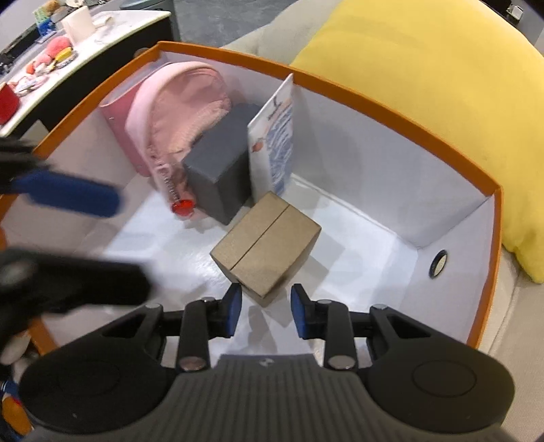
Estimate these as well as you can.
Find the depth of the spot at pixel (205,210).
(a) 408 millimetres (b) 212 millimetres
b

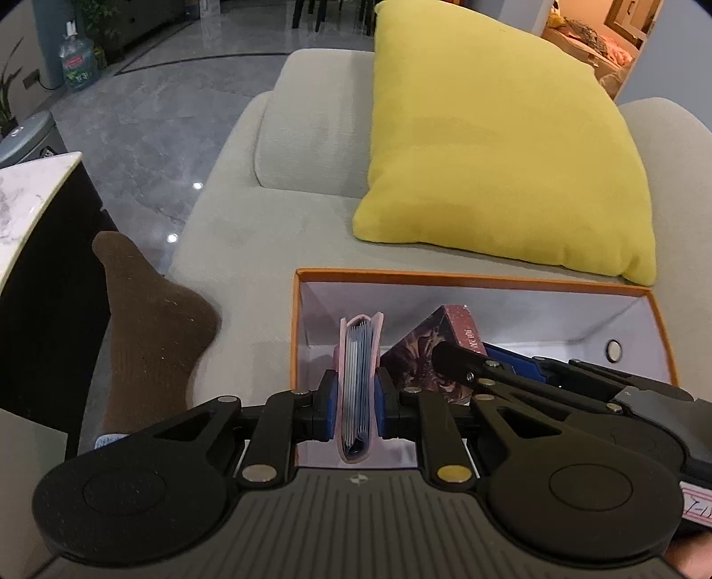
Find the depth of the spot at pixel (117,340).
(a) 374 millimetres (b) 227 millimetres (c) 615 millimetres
b

